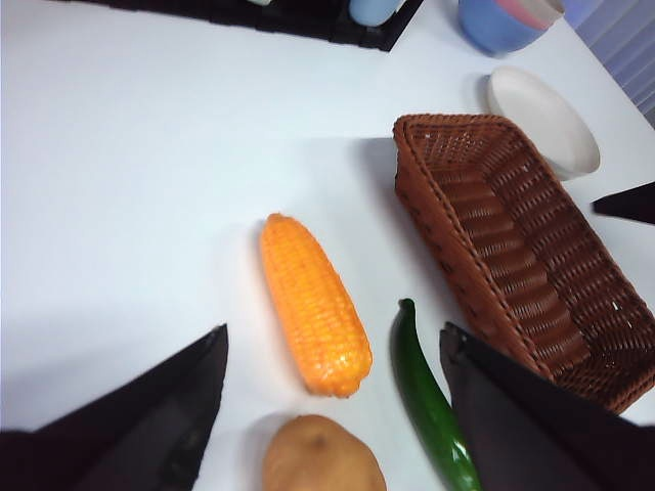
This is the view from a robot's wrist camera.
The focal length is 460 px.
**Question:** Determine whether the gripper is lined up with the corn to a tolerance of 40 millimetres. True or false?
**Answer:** false

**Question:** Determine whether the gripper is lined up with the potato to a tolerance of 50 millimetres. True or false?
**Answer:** false

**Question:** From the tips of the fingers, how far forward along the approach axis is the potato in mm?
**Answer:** 63 millimetres

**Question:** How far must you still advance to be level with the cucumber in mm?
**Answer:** 141 millimetres

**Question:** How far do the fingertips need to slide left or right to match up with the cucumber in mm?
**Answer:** right 64 millimetres

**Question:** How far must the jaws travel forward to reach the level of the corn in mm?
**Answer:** 134 millimetres

